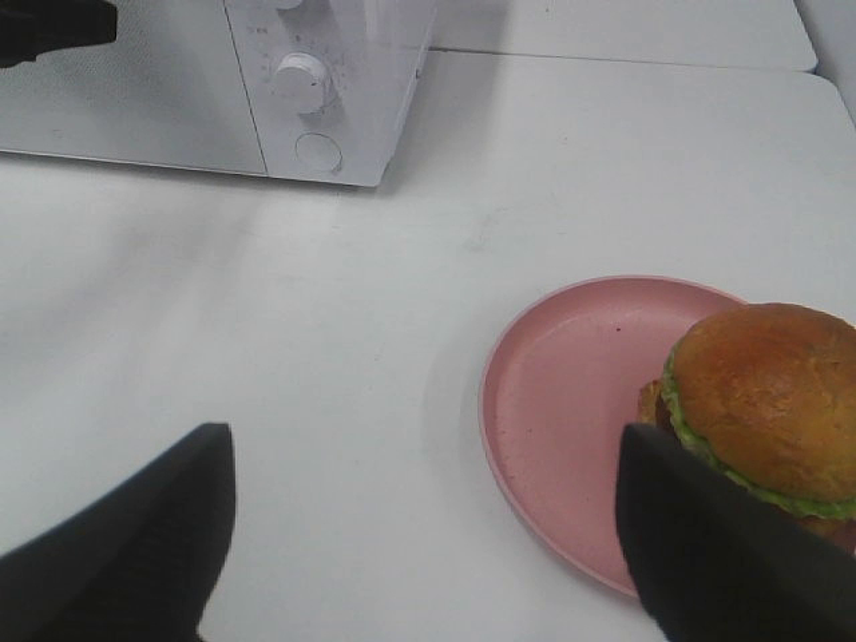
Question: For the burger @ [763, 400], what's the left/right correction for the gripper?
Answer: 15.6 cm right

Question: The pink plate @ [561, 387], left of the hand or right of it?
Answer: right

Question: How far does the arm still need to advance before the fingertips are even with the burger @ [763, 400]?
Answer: about 16.5 cm

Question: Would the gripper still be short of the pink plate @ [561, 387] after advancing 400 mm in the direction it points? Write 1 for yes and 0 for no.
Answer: 0

